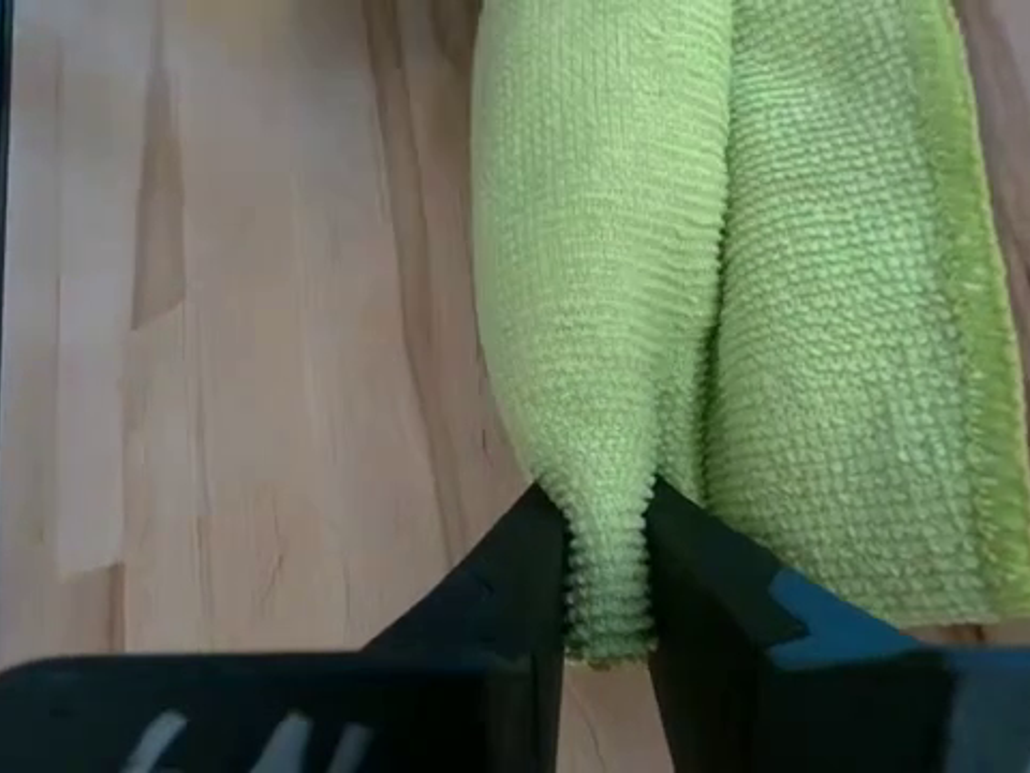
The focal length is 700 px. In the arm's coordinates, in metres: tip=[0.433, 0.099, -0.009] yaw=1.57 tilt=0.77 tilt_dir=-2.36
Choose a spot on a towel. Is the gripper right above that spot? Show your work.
Towel: at (747, 318)
Going straight down, the gripper lands at: (604, 507)
Error right in the image: about 0.024 m
Error up in the image: about 0.027 m
Image right, in the arm's axes = (cos(yaw), sin(yaw)) = (cos(1.57), sin(1.57)) = (0.001, 1.000)
Image up, in the arm's axes = (-sin(yaw), cos(yaw)) = (-1.000, 0.001)
Move = error right * image right + error up * image up = 0.024 * (0.001, 1.000) + 0.027 * (-1.000, 0.001) = (-0.027, 0.024) m
Target = tip + move = (0.433, 0.099) + (-0.027, 0.024) = (0.406, 0.123) m
Length of the move = sqrt((-0.027)^2 + 0.024^2) = 0.036 m
Lined up (within 0.02 m)? 0.036 >= 0.02, so no
